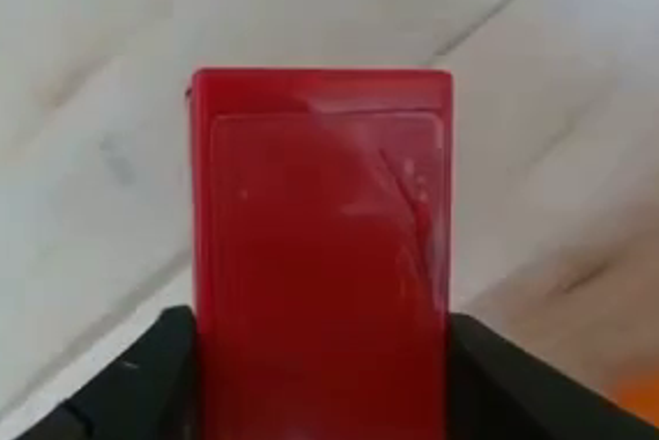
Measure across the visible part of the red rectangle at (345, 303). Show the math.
True size: about 3.2 cm
Edge pixels: (197, 303), (445, 303)
Size in the image = 445 - 197 = 248 px
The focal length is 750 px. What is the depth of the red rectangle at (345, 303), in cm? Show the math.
Depth = focal length * true size / size in the image = 750 * 3.2 / 248 = 9.7 cm
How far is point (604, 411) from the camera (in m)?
0.075
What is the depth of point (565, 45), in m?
0.138
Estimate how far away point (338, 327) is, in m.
0.096
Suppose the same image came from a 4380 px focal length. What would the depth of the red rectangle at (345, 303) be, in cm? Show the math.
Depth = focal length * true size / size in the image = 4380 * 3.2 / 248 = 56.5 cm
